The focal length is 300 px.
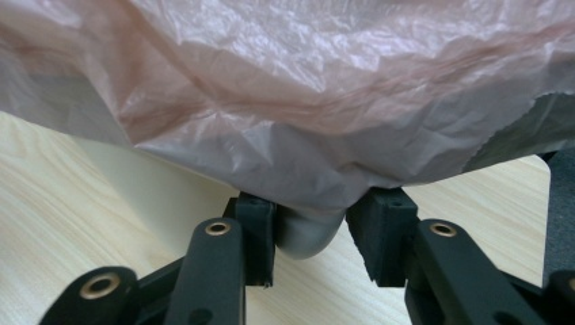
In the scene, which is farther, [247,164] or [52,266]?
[52,266]

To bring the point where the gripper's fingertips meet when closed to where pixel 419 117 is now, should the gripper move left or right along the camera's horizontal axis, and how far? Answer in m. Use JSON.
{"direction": "right", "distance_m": 0.021}

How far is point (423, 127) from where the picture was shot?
6.7 centimetres

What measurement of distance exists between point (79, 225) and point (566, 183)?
1.578 metres

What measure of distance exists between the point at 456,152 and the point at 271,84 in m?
0.047

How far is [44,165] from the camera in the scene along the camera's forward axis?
318 mm

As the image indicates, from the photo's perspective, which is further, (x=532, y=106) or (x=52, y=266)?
(x=52, y=266)

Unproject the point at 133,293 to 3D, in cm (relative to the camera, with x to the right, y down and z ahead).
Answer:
(-3.0, 2.6, 5.7)

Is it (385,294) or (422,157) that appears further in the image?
(385,294)

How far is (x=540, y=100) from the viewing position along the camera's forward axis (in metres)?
0.065

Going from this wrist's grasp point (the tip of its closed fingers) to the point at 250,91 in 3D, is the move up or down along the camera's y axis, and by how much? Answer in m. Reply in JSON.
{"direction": "up", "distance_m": 0.024}

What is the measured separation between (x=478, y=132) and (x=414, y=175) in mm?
17

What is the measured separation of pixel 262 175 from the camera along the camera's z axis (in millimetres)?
73

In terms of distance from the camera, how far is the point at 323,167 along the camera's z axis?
0.074 meters

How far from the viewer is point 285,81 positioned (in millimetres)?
71

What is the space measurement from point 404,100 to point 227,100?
4.2 centimetres

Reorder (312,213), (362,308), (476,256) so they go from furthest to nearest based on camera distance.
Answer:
1. (362,308)
2. (312,213)
3. (476,256)

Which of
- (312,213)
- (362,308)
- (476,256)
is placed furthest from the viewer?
(362,308)

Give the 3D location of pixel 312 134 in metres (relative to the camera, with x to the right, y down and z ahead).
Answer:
(0.006, -0.006, 0.069)

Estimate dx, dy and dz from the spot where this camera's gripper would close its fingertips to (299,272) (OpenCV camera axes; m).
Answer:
(0.002, 0.091, 0.146)

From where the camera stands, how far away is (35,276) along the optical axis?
9.64 inches

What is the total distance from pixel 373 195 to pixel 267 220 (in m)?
0.029

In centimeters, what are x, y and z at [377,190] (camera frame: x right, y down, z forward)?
(2.5, 0.8, 8.0)

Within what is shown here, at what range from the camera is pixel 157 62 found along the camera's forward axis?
7.5 cm

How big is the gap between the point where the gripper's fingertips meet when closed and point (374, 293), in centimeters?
18.6

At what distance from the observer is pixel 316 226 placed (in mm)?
86

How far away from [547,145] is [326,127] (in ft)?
0.185
